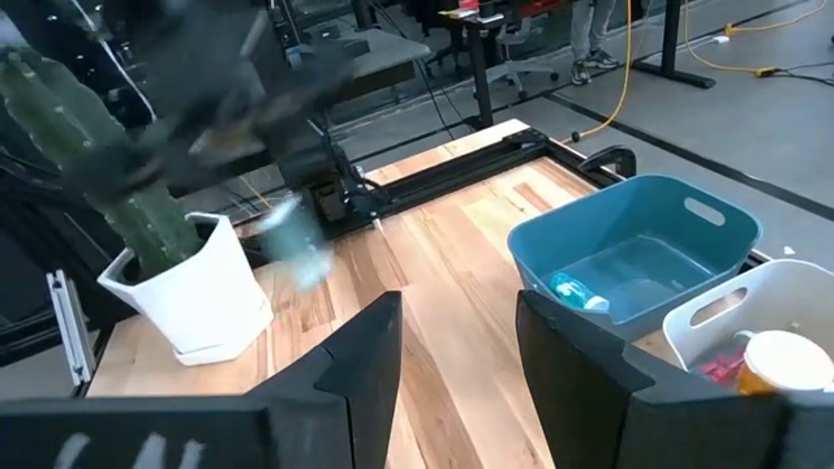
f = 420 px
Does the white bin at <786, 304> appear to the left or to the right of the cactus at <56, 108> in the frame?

right

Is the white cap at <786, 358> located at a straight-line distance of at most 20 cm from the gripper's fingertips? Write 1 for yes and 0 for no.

0

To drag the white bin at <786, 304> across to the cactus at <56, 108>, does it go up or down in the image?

up

